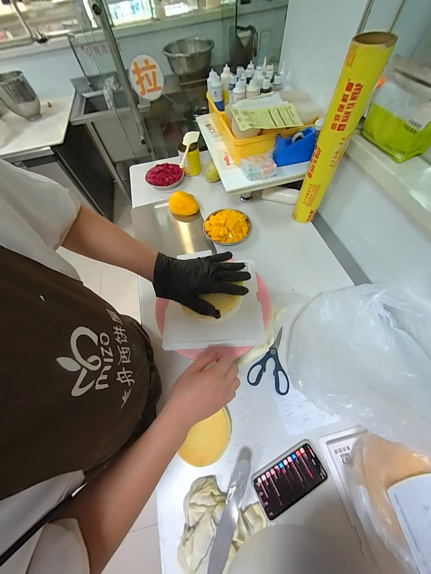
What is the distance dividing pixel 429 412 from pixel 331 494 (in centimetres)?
28.0

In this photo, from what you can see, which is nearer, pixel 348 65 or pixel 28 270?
pixel 28 270

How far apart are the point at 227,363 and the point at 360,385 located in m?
0.313

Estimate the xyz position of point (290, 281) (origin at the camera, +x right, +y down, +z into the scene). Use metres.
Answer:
(0.264, -0.020, 0.678)

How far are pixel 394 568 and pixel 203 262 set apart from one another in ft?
2.082

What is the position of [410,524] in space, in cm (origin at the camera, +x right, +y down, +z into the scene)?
(33.3, 40.6, 33.0)

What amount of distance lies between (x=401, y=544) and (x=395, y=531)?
1.5 cm

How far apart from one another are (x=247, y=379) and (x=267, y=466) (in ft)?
0.606

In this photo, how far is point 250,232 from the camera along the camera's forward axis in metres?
0.763

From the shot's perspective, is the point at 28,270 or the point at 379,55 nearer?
the point at 28,270

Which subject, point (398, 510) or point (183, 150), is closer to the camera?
point (398, 510)

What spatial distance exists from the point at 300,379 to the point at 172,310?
35.2 cm

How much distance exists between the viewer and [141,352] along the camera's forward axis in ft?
1.306

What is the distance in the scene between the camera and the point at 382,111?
51.3 centimetres

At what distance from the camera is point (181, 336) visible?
0.457m

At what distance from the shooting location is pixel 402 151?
494 mm

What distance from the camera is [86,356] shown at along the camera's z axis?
25.9 cm

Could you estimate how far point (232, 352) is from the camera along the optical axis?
43.9 cm

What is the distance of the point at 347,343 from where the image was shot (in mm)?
525

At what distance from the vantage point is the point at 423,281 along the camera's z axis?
0.527 metres

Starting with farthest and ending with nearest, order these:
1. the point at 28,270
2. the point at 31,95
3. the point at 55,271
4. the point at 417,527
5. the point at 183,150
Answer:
the point at 31,95
the point at 183,150
the point at 417,527
the point at 55,271
the point at 28,270

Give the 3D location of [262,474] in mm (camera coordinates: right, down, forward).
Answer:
(107, 430, 442)

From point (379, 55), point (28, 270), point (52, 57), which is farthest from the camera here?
point (52, 57)
